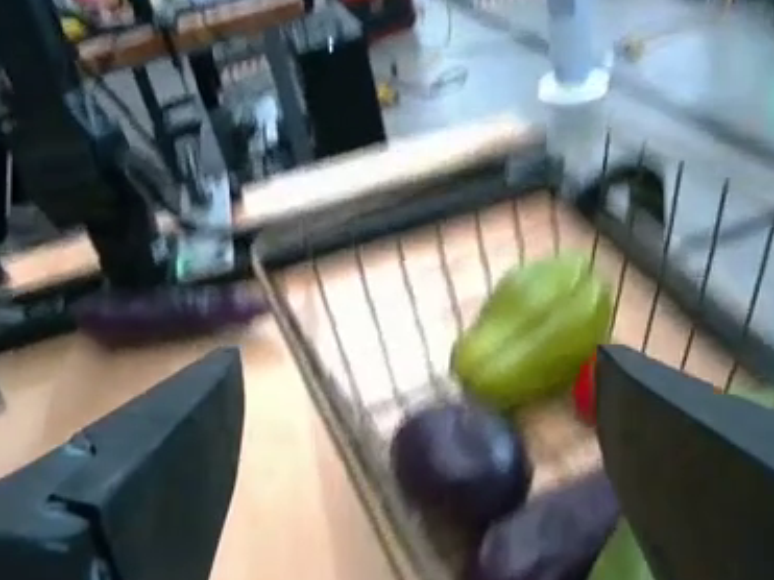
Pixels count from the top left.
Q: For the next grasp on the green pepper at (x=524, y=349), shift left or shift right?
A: right
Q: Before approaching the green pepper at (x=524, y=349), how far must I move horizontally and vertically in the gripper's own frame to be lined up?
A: 8.7 centimeters right, then 11.7 centimeters down
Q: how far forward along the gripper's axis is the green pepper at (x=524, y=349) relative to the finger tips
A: about 24.2 centimeters
